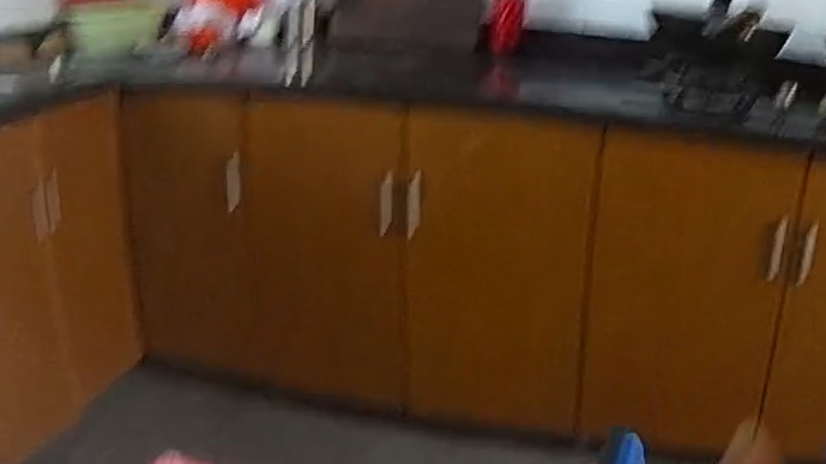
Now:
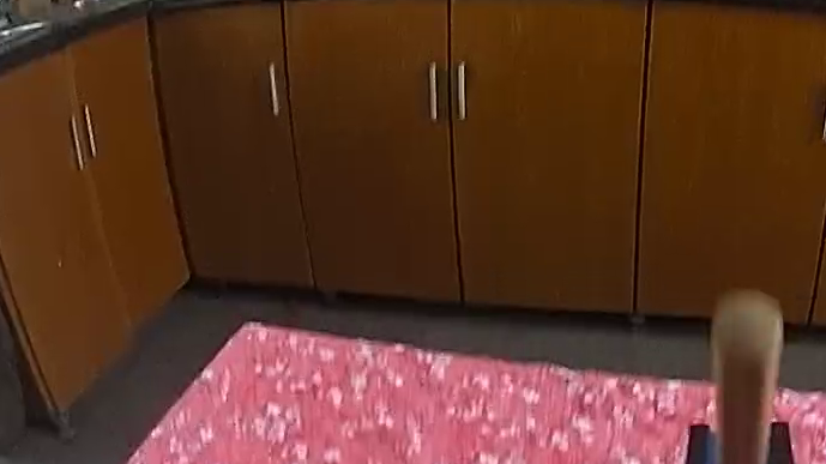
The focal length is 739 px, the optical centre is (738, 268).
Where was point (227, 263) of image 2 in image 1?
[180, 347]
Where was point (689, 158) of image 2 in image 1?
[635, 289]
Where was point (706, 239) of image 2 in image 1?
[649, 369]
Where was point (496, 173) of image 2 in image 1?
[444, 290]
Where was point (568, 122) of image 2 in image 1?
[516, 246]
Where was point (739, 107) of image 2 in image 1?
[686, 240]
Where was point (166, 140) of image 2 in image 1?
[127, 218]
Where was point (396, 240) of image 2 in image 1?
[343, 346]
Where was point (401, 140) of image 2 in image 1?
[352, 248]
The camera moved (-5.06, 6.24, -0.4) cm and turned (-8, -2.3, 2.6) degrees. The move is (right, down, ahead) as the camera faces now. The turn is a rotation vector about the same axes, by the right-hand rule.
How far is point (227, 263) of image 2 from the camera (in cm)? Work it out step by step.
In image 1: (180, 347)
Lens distortion: too large to triangulate
Estimated depth ≈ 147.3 cm
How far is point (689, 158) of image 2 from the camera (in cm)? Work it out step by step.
In image 1: (635, 289)
Lens distortion: small
With the camera's turn undone = (635, 289) rotated by (8, 2.3, -2.6) degrees = (663, 190)
Parallax in y = 190 - 158 = 32 px
Pixels from centre = 190 - 268 = -78 px
Depth = (focal length × move down - pixels from centre × move ahead) / parallax = (739 × 6.24 - (-78) × (-0.4)) / 32 = (4611.36 - 31.2) / 32 = 4580.16 / 32 = 143.1 cm
